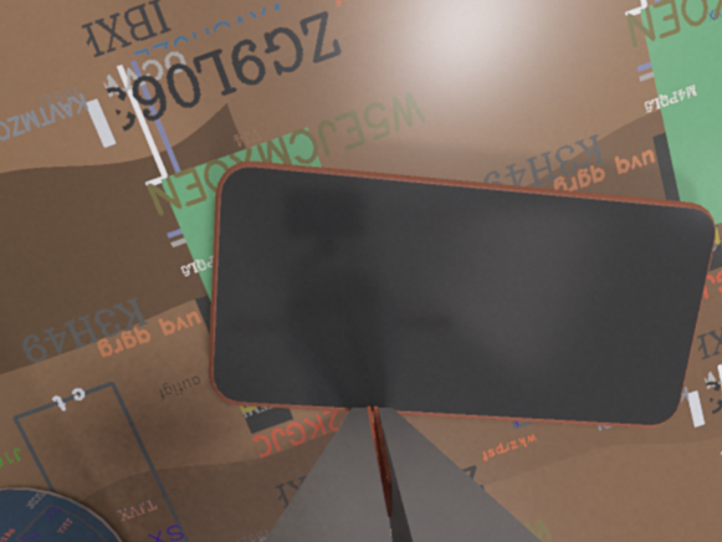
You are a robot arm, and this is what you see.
### Is the spot at pixel column 208, row 512 more than 10 in from where the picture was taken? Reply YES or NO.
NO

### Distance of the spot at pixel column 76, row 139 relative to the phone at column 452, row 296 in inches?
about 4.9 in

### depth from camera for the phone at column 452, row 296
Answer in inches.
about 5.1 in

